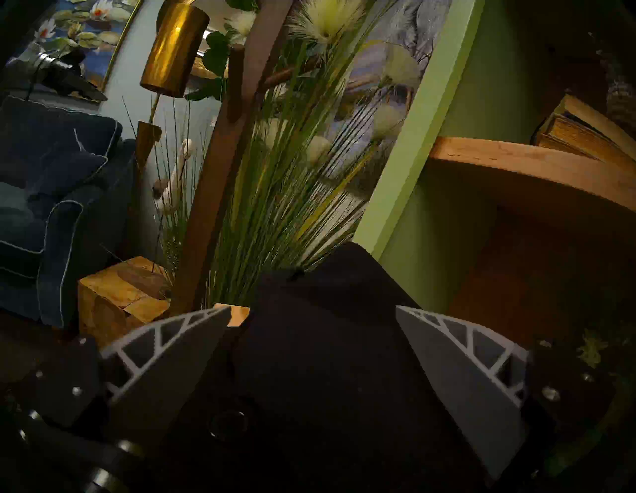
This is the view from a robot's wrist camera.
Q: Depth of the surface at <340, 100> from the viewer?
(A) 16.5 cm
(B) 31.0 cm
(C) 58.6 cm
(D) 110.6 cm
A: D
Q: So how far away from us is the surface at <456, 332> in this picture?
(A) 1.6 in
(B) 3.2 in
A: B
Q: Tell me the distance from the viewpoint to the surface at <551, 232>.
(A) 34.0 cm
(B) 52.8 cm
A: A
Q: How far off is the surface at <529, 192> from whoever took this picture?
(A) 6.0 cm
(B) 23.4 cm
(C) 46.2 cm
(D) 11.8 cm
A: B
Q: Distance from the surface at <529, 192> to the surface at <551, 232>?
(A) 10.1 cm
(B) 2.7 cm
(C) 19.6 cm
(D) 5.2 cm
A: C
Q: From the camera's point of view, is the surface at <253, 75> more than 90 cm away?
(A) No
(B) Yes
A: A
